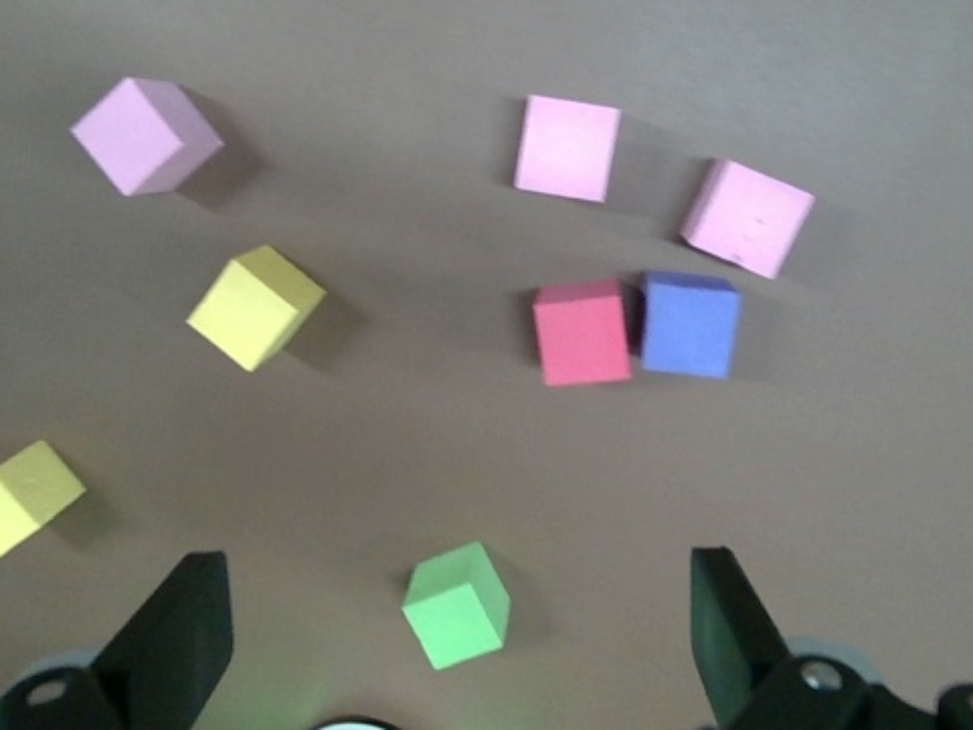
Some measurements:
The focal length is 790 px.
Moving the yellow block at 259,300 away from the photo's centre by pushing: which side is the pusher on, left or right?
A: right
B: left

A

From the viewpoint of someone standing in front of the camera but facing away from the lens, on which side, left or right, does the smooth pink cube at 745,219 sit relative to the yellow block at 259,300?
A: right
B: left

A

Which side of the gripper, left or right, faces toward the smooth pink cube at 745,219 in the camera image?
A: left
B: right

B

